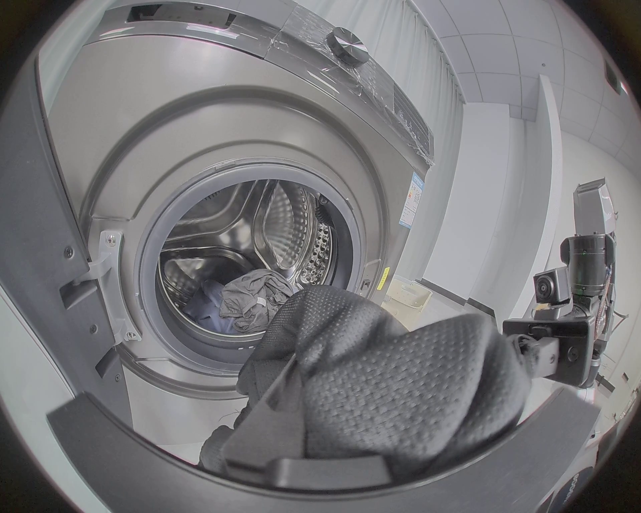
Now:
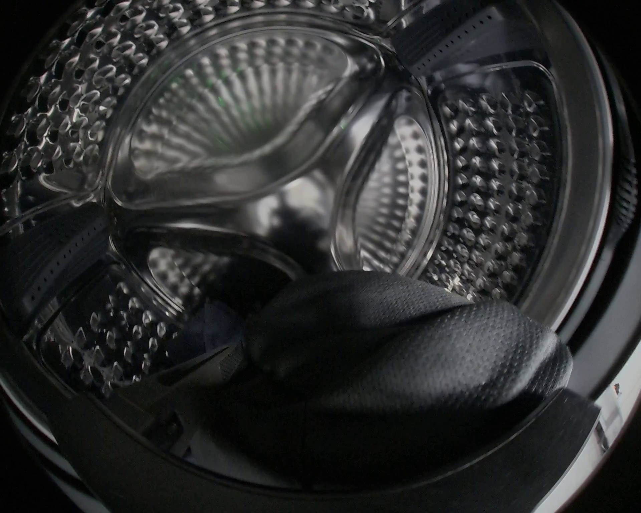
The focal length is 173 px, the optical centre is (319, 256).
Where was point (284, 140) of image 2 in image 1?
[228, 208]
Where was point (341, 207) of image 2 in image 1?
[255, 230]
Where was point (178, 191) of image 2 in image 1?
[185, 232]
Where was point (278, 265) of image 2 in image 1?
[233, 258]
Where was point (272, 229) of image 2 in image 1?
[228, 243]
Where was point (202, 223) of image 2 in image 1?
[198, 245]
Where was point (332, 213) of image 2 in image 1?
[251, 233]
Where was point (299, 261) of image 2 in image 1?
[242, 254]
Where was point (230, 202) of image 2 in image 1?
[210, 235]
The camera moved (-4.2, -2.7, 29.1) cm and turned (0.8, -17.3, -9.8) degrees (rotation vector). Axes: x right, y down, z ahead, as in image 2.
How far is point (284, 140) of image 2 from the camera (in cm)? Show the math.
In image 1: (228, 208)
Lens distortion: too large to triangulate
Depth ≈ 14.4 cm
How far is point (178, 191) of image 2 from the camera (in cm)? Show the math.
In image 1: (185, 232)
Lens distortion: too large to triangulate
Depth ≈ 14.8 cm
